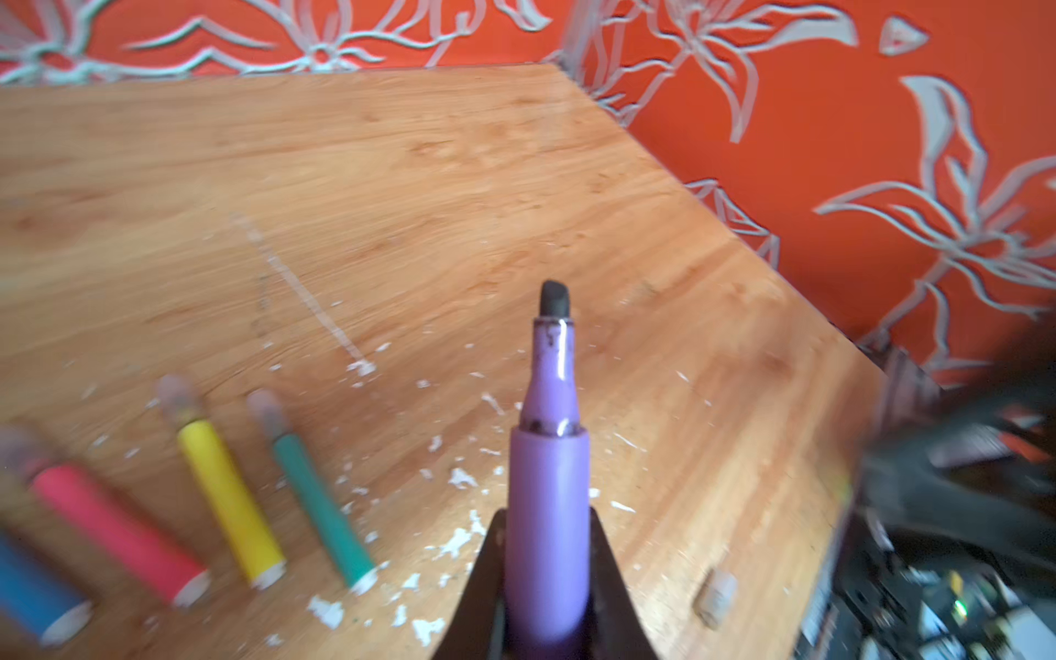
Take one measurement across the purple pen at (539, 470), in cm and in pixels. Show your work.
Physical size ≈ 1.4 cm
Edges: (509, 470), (589, 470)
Apparent size = 589 − 509 = 80 px
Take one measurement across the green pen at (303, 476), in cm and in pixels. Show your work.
Physical size ≈ 13.8 cm
Edges: (254, 391), (368, 589)
Apparent size = √((368 − 254)² + (589 − 391)²) = 228 px
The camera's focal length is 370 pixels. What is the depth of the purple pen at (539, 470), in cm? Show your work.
Distance = focal length × physical size ÷ apparent size = 370 × 1.4 ÷ 80 = 6.5 cm
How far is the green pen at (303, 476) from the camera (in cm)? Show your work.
Distance = focal length × physical size ÷ apparent size = 370 × 13.8 ÷ 228 = 22.4 cm
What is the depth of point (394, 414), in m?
0.271
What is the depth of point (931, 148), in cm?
45.6
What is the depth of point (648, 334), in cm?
39.6
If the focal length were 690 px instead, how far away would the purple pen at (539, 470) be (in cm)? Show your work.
Distance = focal length × physical size ÷ apparent size = 690 × 1.4 ÷ 80 = 12.1 cm
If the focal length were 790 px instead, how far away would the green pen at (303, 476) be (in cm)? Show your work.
Distance = focal length × physical size ÷ apparent size = 790 × 13.8 ÷ 228 = 47.8 cm
